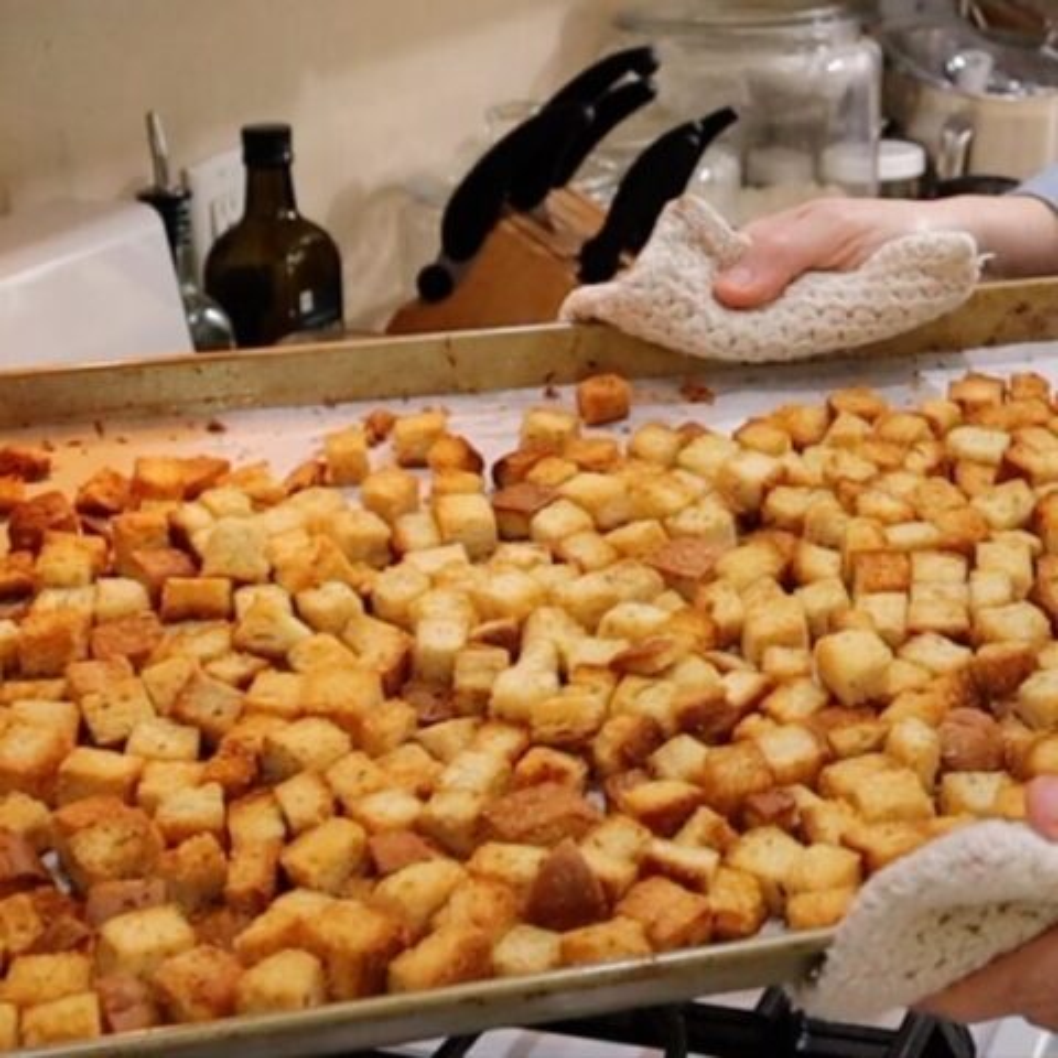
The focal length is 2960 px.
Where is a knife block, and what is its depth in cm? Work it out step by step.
Pixel: (514, 272)
Opposite edges: (391, 333), (602, 210)
Size in pixels = sqrt((602 - 391)^2 + (333 - 210)^2) = 244 px
Real size: about 19.3 cm
Distance = focal length * real size / size in pixels = 2960 * 19.3 / 244 = 234.1 cm
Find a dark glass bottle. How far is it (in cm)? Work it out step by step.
Pixel: (274, 252)
Opposite edges: (263, 126), (281, 336)
Size in pixels = sqrt((281 - 263)^2 + (336 - 126)^2) = 211 px
Real size: about 15.9 cm
Distance = focal length * real size / size in pixels = 2960 * 15.9 / 211 = 223.1 cm
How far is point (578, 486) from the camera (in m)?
1.862
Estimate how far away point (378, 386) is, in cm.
198.3
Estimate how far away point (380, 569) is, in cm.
182.2
